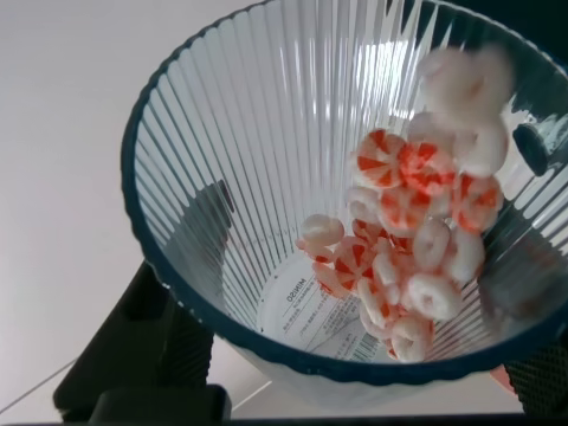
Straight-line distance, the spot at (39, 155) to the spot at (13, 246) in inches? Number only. 4.2
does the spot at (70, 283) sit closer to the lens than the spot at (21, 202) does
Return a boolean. false
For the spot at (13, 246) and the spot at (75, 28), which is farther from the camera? spot at (13, 246)
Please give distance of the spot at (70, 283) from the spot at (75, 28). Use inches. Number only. 10.4
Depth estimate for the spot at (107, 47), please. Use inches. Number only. 13.4
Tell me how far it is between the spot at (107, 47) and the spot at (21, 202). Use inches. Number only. 6.6
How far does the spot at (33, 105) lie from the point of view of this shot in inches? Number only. 13.6
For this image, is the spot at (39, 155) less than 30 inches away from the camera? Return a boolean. true
